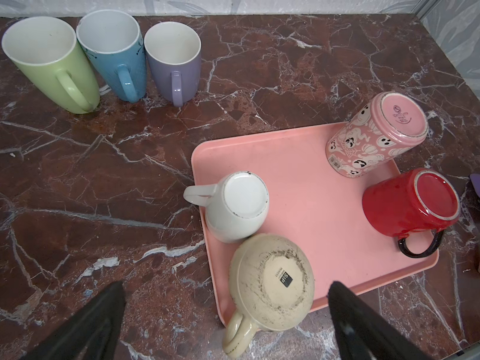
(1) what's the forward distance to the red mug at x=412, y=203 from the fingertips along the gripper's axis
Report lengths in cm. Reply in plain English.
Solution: That'd be 17.2cm.
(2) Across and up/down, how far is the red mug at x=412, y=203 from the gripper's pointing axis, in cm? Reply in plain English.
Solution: You'd move 25.5cm right and 6.6cm down.
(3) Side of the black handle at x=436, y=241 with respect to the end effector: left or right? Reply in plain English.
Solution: That's right.
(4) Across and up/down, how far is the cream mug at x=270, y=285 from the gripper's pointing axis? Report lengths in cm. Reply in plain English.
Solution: You'd move 4.3cm right and 9.7cm down.
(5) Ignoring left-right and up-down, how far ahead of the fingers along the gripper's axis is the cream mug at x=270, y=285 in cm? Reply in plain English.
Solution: 7.6cm in the pointing direction.
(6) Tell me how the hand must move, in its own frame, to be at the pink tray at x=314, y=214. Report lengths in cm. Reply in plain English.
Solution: Move 14.5cm right, 11.5cm down and 21.5cm forward.
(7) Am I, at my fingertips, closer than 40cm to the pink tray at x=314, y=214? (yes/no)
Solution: Yes
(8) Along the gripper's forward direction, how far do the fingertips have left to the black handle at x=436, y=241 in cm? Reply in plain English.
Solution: The black handle at x=436, y=241 is 15.3cm ahead.
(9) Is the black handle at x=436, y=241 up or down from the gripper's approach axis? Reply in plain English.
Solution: It's down.
